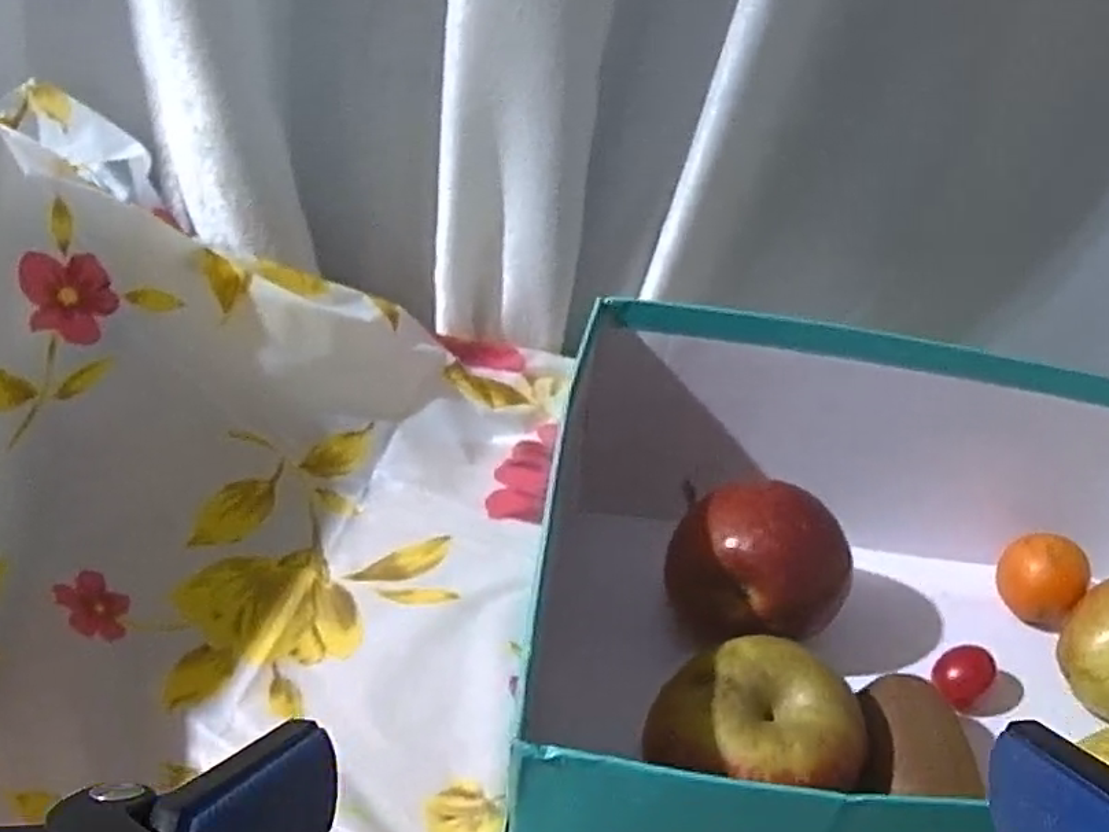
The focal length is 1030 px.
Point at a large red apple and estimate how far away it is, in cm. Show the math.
Location: (759, 556)
Endpoints: (665, 562), (852, 556)
Span in the image = sqrt((852 - 665)^2 + (562 - 556)^2) = 187 px
True span: about 6.7 cm
Distance = focal length * true span / span in the image = 1030 * 6.7 / 187 = 36.9 cm
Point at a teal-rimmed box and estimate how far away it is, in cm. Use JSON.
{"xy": [942, 451], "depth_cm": 41.4}
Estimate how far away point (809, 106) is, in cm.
43.0
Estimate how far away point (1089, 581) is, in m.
0.412
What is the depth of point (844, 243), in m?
0.489
